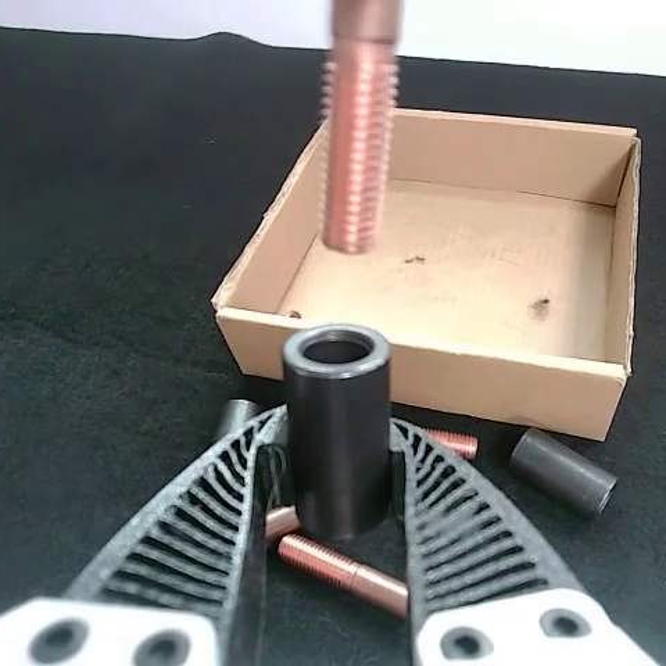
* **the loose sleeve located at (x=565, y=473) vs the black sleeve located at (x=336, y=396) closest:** the black sleeve
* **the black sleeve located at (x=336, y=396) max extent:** 1.7 inches
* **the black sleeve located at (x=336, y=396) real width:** 0.8 inches
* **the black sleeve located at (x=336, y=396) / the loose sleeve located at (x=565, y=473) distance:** 6.2 inches
